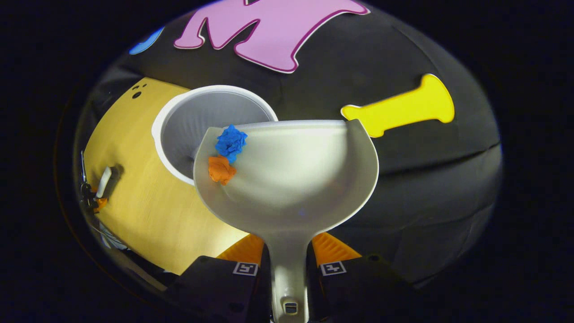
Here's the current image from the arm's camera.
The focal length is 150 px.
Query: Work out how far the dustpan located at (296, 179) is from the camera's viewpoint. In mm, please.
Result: 169 mm.
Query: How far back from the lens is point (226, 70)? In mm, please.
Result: 256 mm.
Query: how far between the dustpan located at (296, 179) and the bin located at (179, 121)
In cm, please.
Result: 25 cm.
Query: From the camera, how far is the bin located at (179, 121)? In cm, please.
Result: 20 cm.
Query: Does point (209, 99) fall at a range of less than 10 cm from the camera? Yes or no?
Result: No.
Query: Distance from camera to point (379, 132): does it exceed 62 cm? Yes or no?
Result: No.
